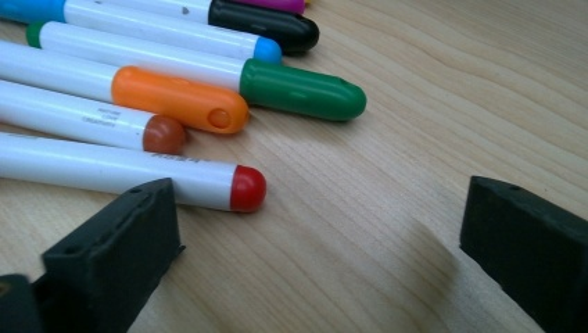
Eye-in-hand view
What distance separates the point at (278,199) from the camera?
10.6 cm
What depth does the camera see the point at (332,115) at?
11.6 cm
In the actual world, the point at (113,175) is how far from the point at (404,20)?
15.3 cm
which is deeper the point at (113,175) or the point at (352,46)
the point at (352,46)
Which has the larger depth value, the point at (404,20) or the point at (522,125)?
the point at (404,20)
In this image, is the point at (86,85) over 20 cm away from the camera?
no
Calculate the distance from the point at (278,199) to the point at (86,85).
8.1 cm
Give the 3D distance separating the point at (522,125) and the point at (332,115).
8.4 cm
